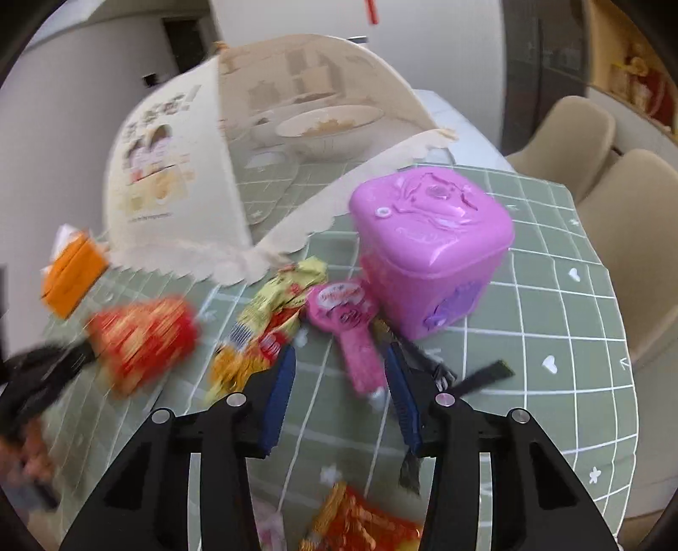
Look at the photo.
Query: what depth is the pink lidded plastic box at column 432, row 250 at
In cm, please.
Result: 11.1 cm
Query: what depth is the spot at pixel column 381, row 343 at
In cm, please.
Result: 17.3 cm
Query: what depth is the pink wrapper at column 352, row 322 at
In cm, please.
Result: 17.7 cm
